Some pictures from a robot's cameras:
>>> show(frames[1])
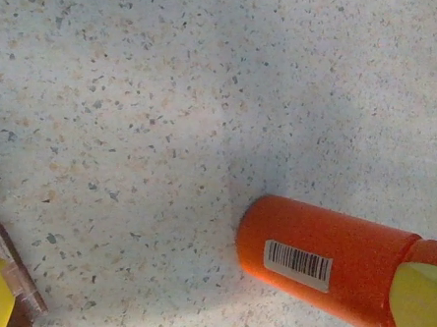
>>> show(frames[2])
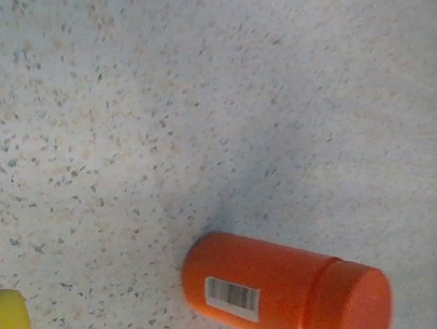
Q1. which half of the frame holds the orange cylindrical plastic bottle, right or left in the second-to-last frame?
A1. right

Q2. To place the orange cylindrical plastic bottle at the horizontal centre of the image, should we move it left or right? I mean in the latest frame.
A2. left

